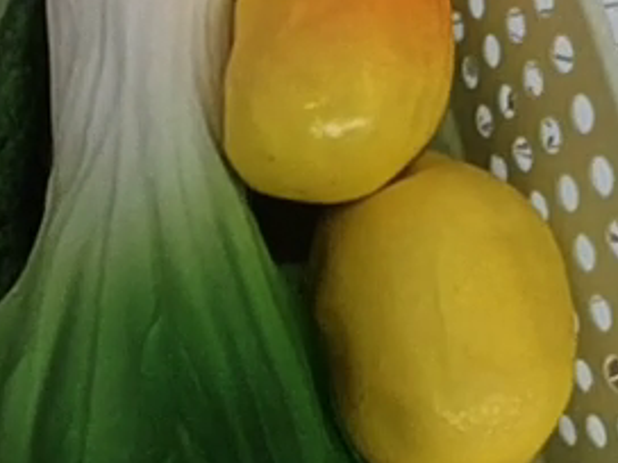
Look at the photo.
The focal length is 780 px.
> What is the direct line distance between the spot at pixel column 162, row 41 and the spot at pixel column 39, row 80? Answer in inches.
That's roughly 1.7 inches.
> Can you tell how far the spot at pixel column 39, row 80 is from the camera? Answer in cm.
Around 19.1 centimetres.
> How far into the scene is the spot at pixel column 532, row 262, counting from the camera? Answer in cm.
17.0 centimetres or so.
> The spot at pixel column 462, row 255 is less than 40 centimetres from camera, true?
Yes
